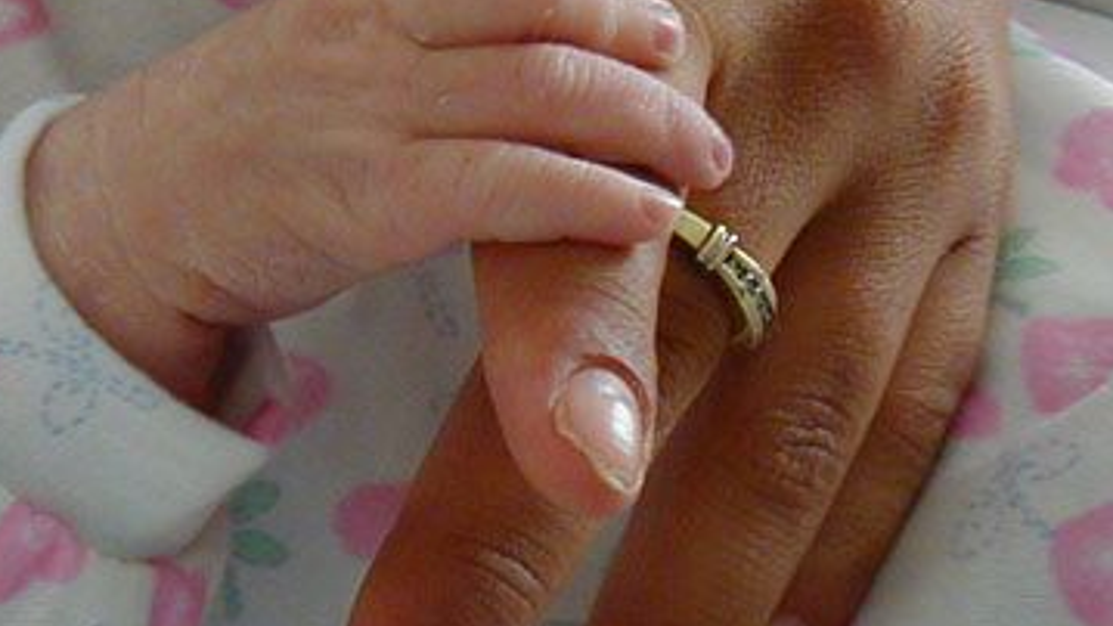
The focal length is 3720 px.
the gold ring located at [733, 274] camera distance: 16.5 inches
